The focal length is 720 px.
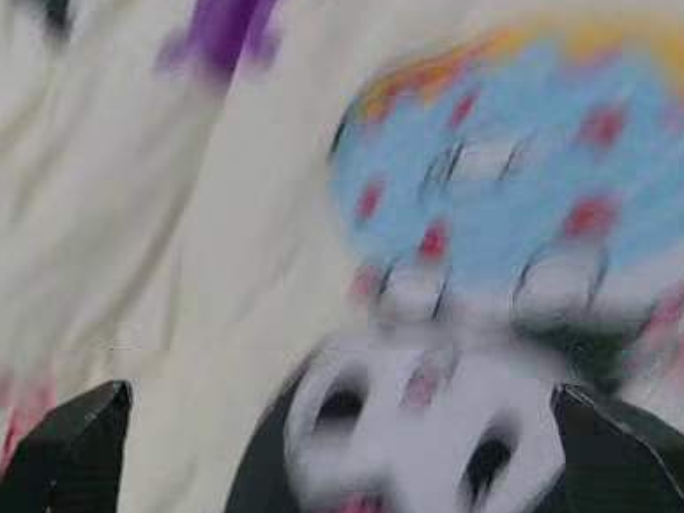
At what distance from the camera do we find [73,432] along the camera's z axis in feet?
0.277

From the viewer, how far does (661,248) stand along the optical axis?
0.641 ft

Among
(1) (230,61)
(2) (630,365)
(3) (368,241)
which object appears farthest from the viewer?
(1) (230,61)

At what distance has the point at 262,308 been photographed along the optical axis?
0.281 metres

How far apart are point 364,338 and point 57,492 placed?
0.545 ft

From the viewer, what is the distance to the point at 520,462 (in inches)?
6.90

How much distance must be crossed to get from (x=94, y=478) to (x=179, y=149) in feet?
1.005

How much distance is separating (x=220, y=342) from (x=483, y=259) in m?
0.117

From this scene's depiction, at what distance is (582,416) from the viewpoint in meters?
0.106

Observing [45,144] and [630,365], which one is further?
[45,144]

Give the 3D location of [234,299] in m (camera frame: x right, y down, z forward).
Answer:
(-0.045, 0.018, 0.298)

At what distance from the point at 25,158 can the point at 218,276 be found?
0.196 metres

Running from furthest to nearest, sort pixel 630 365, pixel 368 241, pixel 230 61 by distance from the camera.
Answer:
pixel 230 61 > pixel 368 241 > pixel 630 365

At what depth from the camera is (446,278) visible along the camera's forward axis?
0.758ft

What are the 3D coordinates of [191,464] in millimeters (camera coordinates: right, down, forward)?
(-55, 76, 252)

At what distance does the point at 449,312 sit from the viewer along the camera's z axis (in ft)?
0.727

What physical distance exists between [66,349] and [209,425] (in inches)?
5.22

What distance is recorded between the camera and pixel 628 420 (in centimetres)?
9.5

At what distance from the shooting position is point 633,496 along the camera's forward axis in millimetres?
89

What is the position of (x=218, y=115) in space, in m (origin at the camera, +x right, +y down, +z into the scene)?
(-0.064, -0.071, 0.367)

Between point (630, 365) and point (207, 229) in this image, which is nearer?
point (630, 365)

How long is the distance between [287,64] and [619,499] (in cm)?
28.9

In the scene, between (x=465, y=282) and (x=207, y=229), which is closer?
(x=465, y=282)
